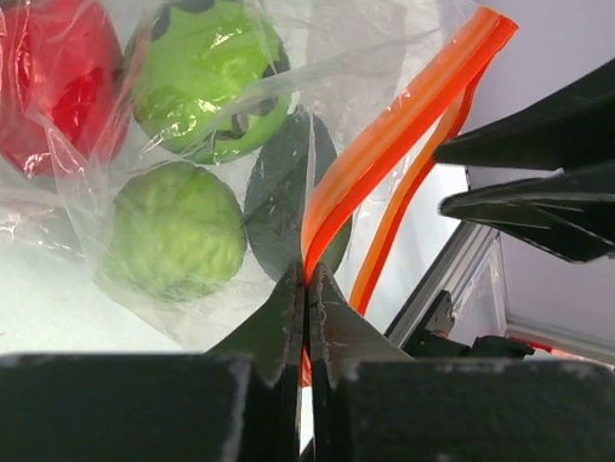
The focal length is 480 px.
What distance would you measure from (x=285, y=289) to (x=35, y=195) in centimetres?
20.8

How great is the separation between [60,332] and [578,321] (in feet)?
2.951

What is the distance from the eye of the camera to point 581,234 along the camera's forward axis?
23.3 cm

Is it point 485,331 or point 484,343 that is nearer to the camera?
point 484,343

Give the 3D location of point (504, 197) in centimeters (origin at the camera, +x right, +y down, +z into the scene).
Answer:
(9.7, -1.7, 23.2)

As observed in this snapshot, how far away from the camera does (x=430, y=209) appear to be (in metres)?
0.666

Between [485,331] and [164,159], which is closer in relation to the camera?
[164,159]

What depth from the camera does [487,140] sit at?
22.4cm

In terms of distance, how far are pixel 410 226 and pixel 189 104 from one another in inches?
16.16

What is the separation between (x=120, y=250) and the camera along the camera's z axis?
0.940 feet

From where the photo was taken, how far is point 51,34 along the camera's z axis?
0.831 feet

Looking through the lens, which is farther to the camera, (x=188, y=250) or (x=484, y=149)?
(x=188, y=250)

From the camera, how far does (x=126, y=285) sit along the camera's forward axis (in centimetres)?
30.1

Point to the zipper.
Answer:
[405,121]

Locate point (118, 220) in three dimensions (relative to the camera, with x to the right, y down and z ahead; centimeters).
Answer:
(-11.3, -0.7, 28.4)

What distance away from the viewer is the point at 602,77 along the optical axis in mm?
217

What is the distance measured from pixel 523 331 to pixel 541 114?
0.854 meters

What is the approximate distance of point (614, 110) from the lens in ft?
0.683
